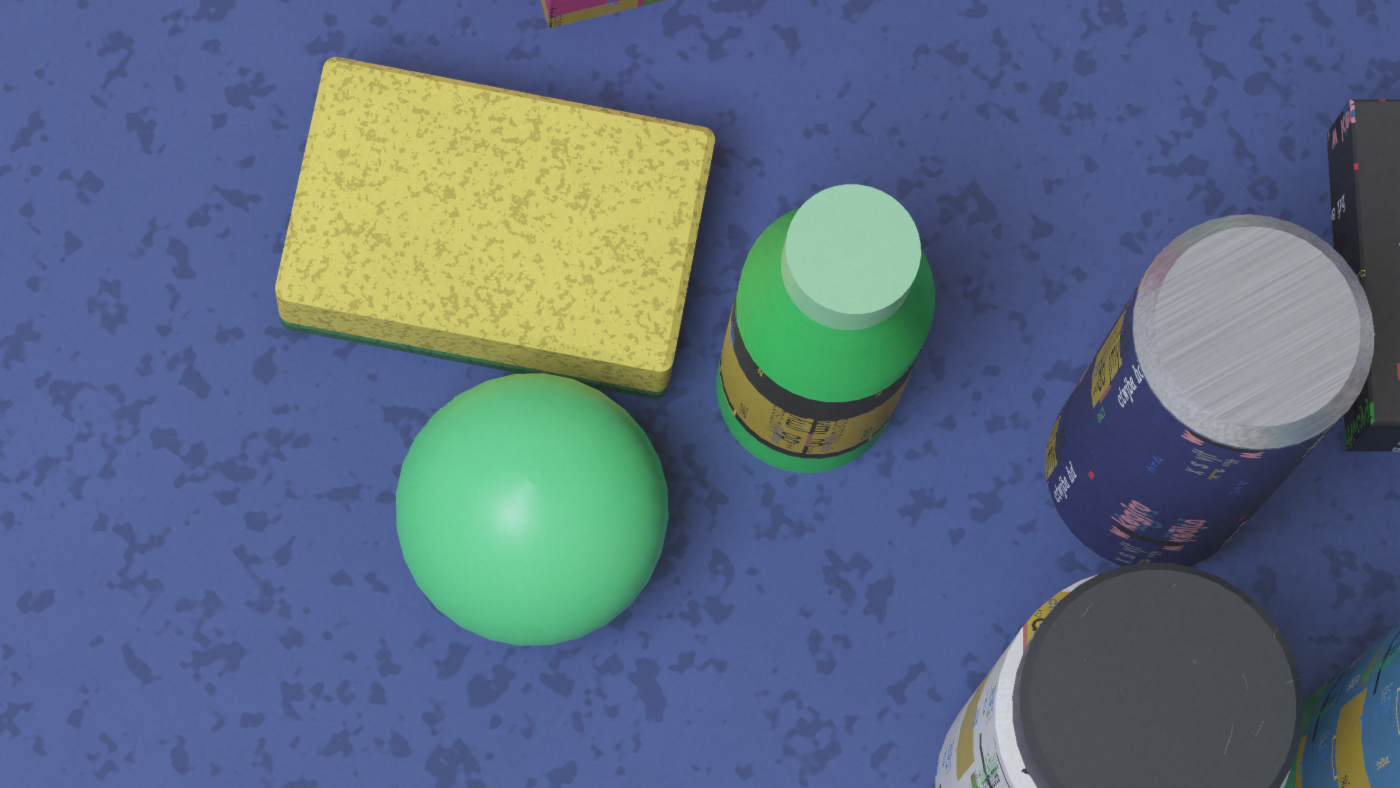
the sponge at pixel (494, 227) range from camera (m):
0.917
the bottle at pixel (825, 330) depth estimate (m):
0.842
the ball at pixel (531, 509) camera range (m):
0.863
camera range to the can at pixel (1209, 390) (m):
0.808
